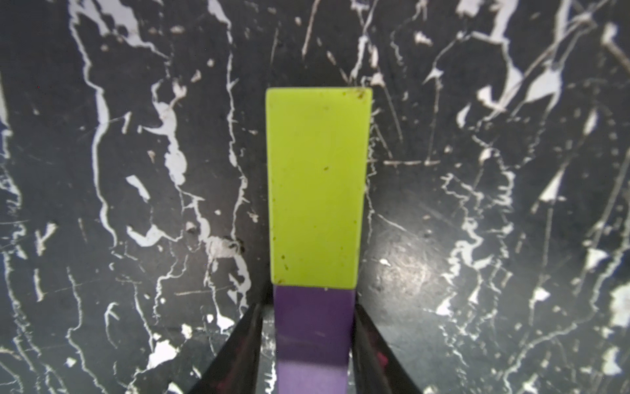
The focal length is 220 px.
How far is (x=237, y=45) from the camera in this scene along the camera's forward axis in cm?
7.2

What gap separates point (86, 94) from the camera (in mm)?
81

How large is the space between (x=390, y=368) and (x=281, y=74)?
9.1cm

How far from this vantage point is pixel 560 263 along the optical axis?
0.271 ft

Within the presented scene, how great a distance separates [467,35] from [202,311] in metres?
0.14

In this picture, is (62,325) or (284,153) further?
(62,325)

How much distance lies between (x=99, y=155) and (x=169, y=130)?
1.27 inches

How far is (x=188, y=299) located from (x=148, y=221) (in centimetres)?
3.8

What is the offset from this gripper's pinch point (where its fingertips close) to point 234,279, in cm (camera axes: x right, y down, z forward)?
(-3.3, -1.5, 0.2)

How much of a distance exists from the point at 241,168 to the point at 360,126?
4.6 cm

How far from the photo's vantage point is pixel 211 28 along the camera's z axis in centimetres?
7.2

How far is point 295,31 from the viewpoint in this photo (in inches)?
2.76

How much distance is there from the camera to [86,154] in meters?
0.09

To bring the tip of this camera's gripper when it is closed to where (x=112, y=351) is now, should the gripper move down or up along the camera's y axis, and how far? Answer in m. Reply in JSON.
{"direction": "down", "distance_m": 0.027}

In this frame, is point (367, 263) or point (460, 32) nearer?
point (460, 32)

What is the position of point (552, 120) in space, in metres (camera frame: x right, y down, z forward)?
(0.078, -0.021, 0.071)

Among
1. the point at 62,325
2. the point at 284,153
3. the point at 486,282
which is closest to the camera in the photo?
the point at 284,153

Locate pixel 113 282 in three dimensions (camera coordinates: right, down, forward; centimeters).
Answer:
(-9.2, 4.0, 10.3)

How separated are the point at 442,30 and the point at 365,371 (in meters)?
0.10

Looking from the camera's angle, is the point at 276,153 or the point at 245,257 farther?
the point at 245,257

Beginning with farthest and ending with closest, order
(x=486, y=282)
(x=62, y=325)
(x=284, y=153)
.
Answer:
(x=62, y=325), (x=486, y=282), (x=284, y=153)

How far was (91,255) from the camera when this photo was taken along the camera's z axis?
3.94 inches

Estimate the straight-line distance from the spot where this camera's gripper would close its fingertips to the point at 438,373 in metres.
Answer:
0.07

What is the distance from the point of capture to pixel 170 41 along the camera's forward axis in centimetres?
7.4

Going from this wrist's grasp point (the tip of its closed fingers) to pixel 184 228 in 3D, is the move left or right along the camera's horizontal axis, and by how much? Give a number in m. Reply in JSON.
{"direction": "left", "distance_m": 0.052}

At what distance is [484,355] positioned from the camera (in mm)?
96

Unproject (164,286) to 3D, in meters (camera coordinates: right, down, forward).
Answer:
(-0.066, 0.040, 0.101)
